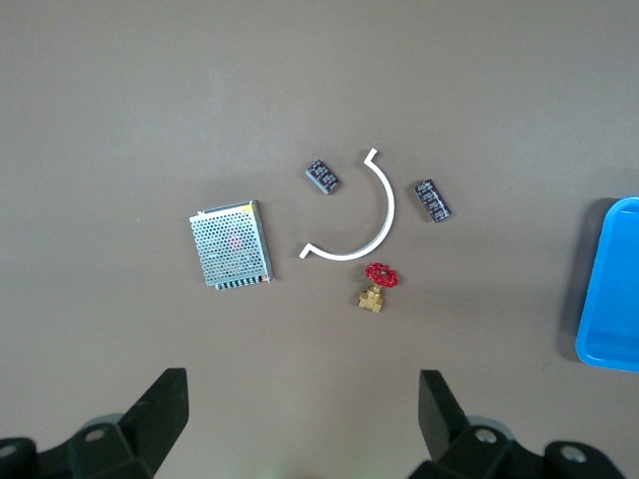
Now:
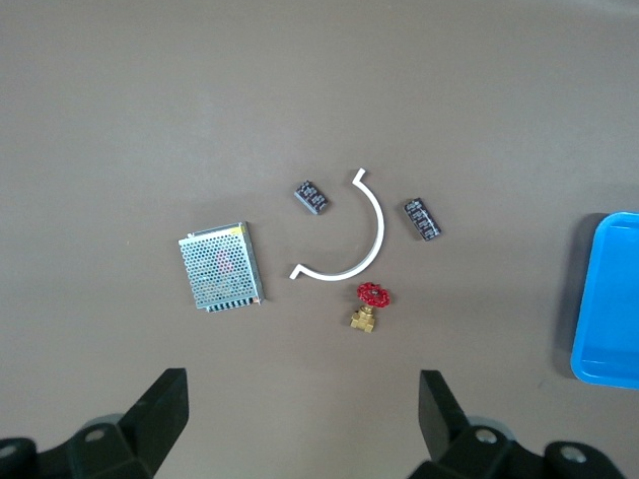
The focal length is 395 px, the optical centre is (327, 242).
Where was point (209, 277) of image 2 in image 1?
[219, 255]
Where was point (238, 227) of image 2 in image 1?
[249, 205]
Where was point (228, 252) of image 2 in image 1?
[239, 230]
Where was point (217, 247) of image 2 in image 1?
[228, 224]
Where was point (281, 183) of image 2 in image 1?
[292, 162]
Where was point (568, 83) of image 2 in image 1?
[584, 66]
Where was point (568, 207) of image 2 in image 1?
[579, 191]
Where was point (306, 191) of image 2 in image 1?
[318, 170]
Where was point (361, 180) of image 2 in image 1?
[372, 160]
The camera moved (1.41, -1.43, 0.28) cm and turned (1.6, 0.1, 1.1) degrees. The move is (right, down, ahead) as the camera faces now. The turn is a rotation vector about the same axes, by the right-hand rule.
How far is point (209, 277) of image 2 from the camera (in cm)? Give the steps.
Match in image 1: (219, 255)
Lens distortion: small
Without the rotation = (219, 255) rotated by (-1.6, -0.1, -1.1) degrees = (218, 268)
Disparity in x = 218 − 209 = 9 px, too small to triangulate
Estimated depth ≈ 60.4 cm
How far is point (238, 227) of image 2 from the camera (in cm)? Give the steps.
Match in image 1: (249, 205)
Lens distortion: small
Without the rotation = (249, 205) rotated by (-1.6, -0.1, -1.1) degrees = (248, 218)
Disparity in x = 248 − 238 = 10 px
Pixels from centre = 248 − 327 = -79 px
Depth = (focal length × move right − pixels from centre × move ahead) ÷ disparity = (395 × 1.41 − (-79) × 0.28) ÷ 10 = (556.95 − (-22.12)) ÷ 10 = 579.07 ÷ 10 = 57.9 cm
